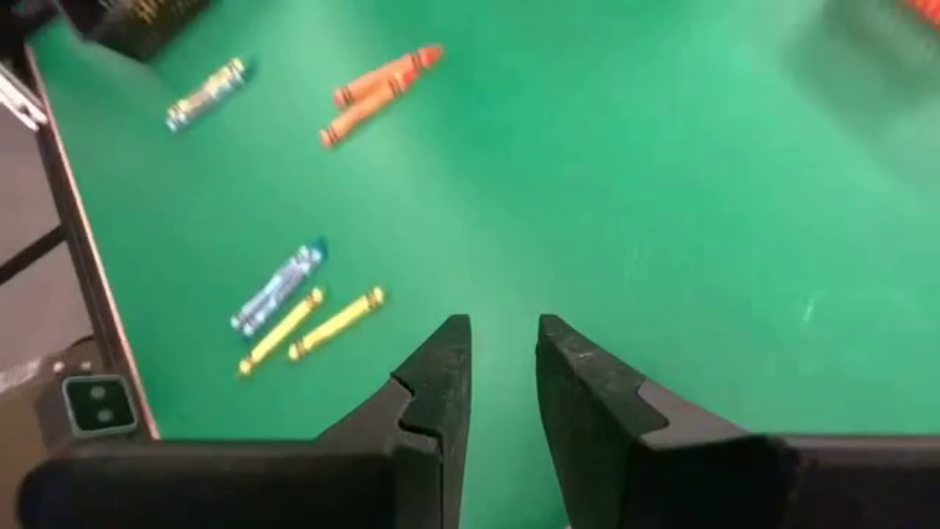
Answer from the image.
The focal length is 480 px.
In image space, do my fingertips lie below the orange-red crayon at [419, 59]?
yes
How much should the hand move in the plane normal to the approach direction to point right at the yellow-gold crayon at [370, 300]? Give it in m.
left by 0.076 m; down by 0.084 m
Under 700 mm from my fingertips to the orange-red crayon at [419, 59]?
yes
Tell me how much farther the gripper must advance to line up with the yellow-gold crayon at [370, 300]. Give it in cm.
20.0 cm
